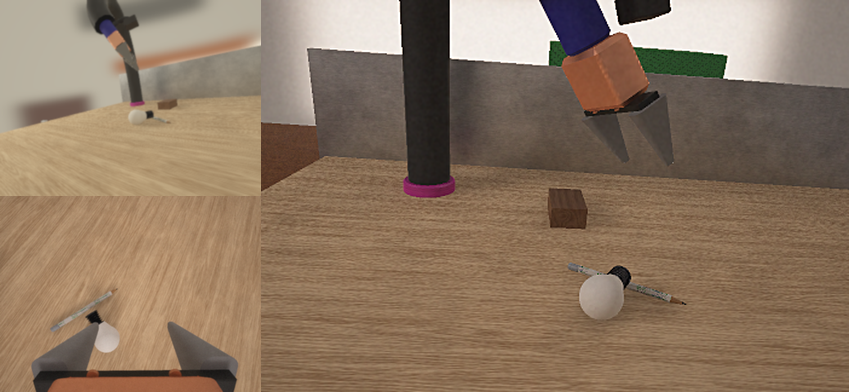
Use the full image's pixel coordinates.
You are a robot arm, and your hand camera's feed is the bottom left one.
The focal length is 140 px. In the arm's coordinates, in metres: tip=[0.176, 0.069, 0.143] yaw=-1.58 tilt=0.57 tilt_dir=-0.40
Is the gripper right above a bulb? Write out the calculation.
Bulb: pixel (104, 333)
Going straight down, the gripper lands at: (112, 326)
Error right in the image ≈ -0.018 m
Error up in the image ≈ -0.013 m
Image right, in the arm's axes = (cos(yaw), sin(yaw)) = (cos(-1.58), sin(-1.58)) = (-0.009, -1.000)
Image up, in the arm's axes = (-sin(yaw), cos(yaw)) = (1.000, -0.009)
Move = error right × image right + error up × image up = -0.018 × (-0.009, -1.000) + (-0.013) × (1.000, -0.009) = (-0.013, 0.018) m
New position = tip + move = (0.176, 0.069) + (-0.013, 0.018) = (0.163, 0.087) m
Length of the move = √((-0.013)² + 0.018²) = 0.022 m
Lined up (within 0.02 m)? 0.022 ≥ 0.02, so no
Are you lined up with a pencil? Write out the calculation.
Pencil: pixel (82, 310)
Going straight down, the gripper lands at: (112, 326)
Error right in the image ≈ -0.061 m
Error up in the image ≈ 0.029 m
Image right, in the arm's axes = (cos(yaw), sin(yaw)) = (cos(-1.58), sin(-1.58)) = (-0.009, -1.000)
Image up, in the arm's axes = (-sin(yaw), cos(yaw)) = (1.000, -0.009)
Move = error right × image right + error up × image up = -0.061 × (-0.009, -1.000) + 0.029 × (1.000, -0.009) = (0.030, 0.061) m
New position = tip + move = (0.176, 0.069) + (0.030, 0.061) = (0.206, 0.130) m
Length of the move = √(0.030² + 0.061²) = 0.068 m
Lined up (within 0.02 m)? 0.068 ≥ 0.02, so no
